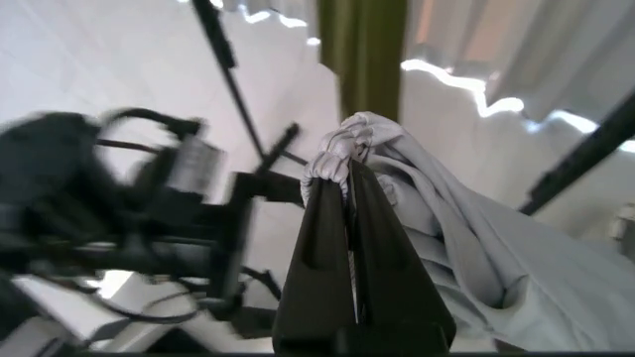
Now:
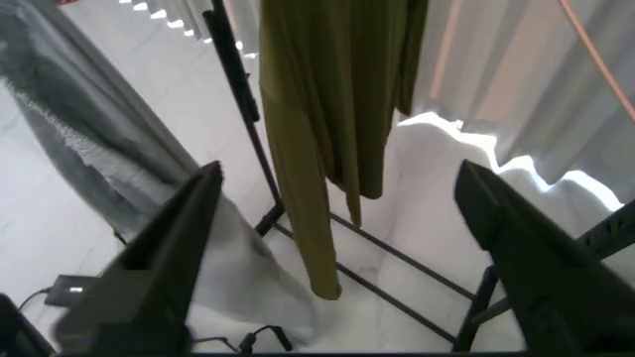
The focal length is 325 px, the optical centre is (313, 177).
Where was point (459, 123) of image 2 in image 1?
[449, 68]
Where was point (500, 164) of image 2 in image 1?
[488, 105]
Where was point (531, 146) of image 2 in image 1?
[518, 87]
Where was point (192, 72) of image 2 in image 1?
[167, 26]
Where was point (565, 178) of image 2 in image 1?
[553, 115]
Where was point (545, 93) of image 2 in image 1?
[535, 26]
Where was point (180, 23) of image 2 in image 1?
out of view
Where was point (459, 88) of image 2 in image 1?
[447, 29]
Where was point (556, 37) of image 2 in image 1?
out of view
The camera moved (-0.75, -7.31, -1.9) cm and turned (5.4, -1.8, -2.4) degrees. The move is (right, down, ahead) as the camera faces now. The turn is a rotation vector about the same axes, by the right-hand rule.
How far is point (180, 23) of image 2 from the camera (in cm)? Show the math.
Same point in image 1: out of view, so can't triangulate
Depth by eye ≈ 211.4 cm
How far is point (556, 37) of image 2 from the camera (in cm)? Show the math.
Same point in image 1: out of view, so can't triangulate
Depth by eye ≈ 88.9 cm
